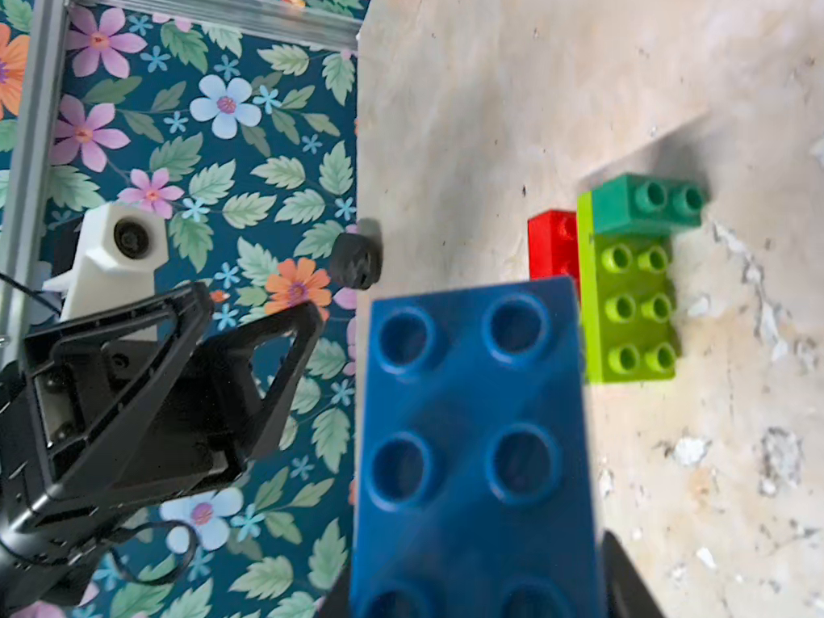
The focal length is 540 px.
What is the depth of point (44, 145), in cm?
67.2
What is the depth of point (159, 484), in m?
0.231
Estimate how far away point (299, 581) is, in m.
0.724
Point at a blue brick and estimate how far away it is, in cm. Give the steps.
Pixel: (477, 577)
Endpoints: (357, 514), (593, 511)
Apparent size = √((593 - 357)² + (514 - 511)²) = 236 px
Real size ≈ 2.9 cm
Distance = focal length · real size / apparent size = 540 · 2.9 / 236 = 6.6 cm
